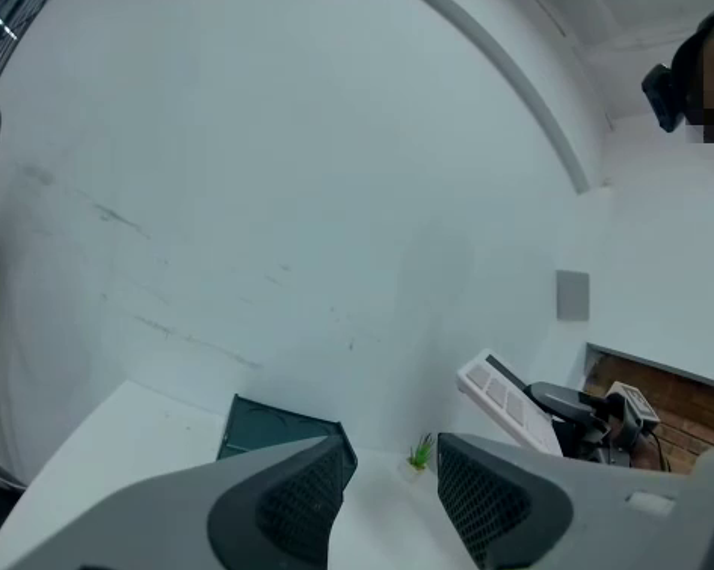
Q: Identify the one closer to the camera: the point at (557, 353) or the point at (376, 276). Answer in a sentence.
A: Checking the point at (557, 353) against the point at (376, 276), the one with less depth is the point at (376, 276).
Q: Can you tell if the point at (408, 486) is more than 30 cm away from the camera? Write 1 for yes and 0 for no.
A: 1
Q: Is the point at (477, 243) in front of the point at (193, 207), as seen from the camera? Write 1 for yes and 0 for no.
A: 0
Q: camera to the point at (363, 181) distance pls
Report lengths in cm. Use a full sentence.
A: The distance between the camera and the point at (363, 181) comes out to 50.8 cm.
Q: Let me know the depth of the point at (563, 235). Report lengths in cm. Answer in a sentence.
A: The camera is separated from the point at (563, 235) by 79.4 cm.
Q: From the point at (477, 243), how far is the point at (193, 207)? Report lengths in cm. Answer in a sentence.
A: The vector from the point at (477, 243) to the point at (193, 207) has a length of 70.9 cm.
